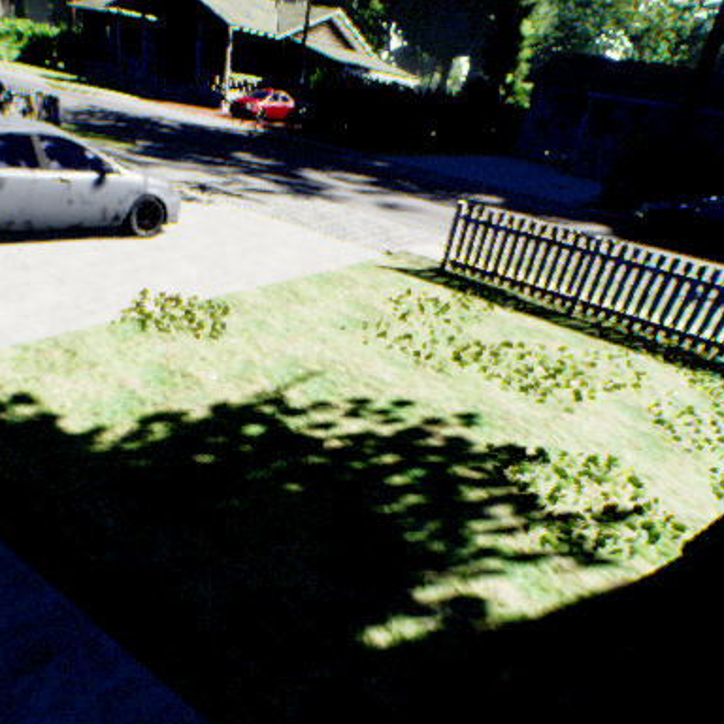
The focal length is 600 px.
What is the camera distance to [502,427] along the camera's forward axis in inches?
265

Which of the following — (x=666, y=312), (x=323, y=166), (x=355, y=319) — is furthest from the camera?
(x=323, y=166)

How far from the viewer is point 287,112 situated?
126 feet

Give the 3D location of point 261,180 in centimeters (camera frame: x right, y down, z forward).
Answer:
(-308, -525, 1856)

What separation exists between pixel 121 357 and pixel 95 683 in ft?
13.5

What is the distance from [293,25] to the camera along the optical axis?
4277 centimetres

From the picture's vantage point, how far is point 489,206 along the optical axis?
22.0 m

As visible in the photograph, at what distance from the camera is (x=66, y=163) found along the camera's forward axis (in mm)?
9254

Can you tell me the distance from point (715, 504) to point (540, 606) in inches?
113

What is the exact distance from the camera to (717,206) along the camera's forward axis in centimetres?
2008

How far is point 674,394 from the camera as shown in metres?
8.71

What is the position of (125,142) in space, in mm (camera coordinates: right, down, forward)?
(-7804, -7058, 20122)

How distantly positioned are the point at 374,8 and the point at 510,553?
81940 millimetres

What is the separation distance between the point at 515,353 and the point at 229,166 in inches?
551

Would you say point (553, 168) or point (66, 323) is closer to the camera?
point (66, 323)

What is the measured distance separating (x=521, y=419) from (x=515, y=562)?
2.61 metres

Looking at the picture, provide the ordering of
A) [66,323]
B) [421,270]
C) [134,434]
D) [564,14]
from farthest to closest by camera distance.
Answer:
[564,14] > [421,270] > [66,323] > [134,434]

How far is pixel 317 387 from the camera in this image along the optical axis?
6.68 metres

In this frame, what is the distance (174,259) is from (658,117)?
40.6m

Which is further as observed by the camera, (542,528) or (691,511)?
(691,511)

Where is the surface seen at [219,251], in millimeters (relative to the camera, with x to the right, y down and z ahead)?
(-2569, -1906, 10871)

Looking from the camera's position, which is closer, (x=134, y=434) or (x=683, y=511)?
(x=134, y=434)

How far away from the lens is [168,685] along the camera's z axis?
9.65 feet
